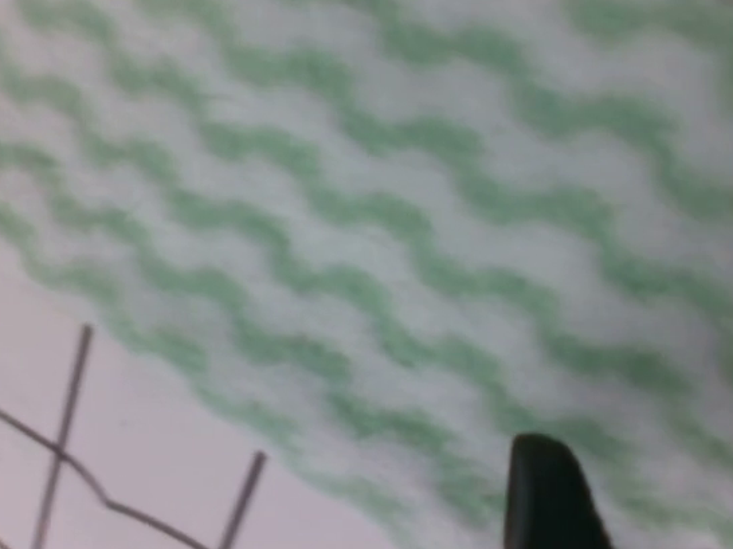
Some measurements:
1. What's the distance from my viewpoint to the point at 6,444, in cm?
22.7 cm
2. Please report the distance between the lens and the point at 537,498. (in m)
0.097 m
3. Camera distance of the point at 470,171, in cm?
15.0 cm
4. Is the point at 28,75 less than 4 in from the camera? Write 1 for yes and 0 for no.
0
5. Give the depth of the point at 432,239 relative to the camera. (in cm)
15.7 cm
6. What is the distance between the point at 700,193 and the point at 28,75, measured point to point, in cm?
14.1 cm
